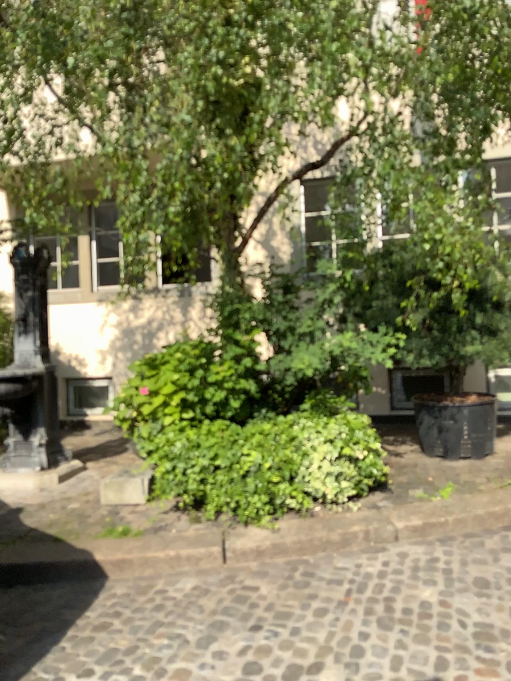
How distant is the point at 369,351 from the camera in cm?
443

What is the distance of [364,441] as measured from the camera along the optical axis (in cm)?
404

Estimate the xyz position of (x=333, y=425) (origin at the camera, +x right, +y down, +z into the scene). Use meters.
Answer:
(0.53, 0.61, 3.89)

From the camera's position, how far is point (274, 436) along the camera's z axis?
387 cm

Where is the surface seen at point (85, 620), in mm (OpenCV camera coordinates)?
(-850, 1396, 2766)

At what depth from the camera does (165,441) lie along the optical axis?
3938 millimetres

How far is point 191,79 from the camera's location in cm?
309

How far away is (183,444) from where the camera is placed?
3869 mm

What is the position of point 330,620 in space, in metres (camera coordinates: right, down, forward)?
(0.35, 1.32, 2.62)

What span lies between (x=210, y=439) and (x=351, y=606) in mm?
1519

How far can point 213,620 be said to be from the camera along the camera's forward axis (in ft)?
8.84

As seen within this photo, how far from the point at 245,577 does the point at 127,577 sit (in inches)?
27.1

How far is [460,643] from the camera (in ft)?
7.71

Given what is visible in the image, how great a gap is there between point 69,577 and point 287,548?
4.33 ft

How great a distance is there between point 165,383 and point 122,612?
1742mm

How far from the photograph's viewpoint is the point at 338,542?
3.50m
